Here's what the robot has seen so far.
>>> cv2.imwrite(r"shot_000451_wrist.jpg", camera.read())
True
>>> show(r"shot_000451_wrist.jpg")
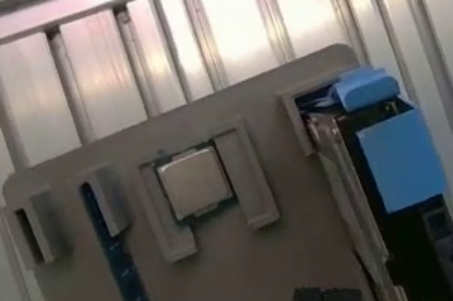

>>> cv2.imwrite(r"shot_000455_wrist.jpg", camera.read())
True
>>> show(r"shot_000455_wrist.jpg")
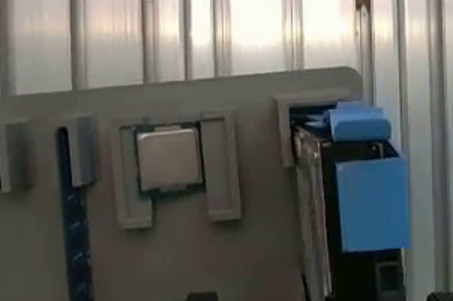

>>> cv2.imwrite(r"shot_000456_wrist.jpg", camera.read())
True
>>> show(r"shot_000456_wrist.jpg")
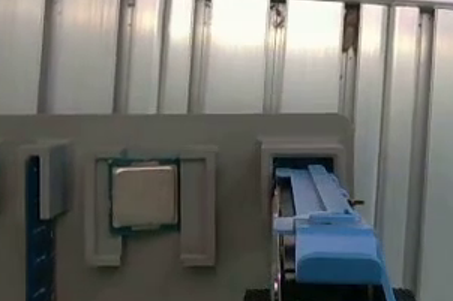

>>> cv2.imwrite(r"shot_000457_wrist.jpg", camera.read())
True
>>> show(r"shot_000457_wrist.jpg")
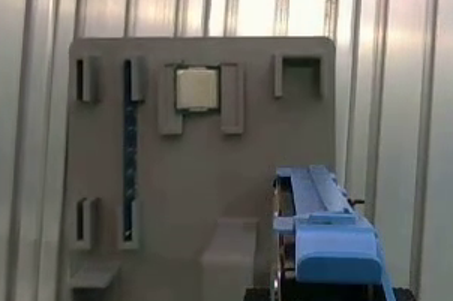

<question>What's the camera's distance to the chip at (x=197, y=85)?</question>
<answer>roughly 45.6 cm</answer>
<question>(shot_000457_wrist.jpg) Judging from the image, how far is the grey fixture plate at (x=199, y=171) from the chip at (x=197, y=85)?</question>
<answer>roughly 6.7 cm</answer>
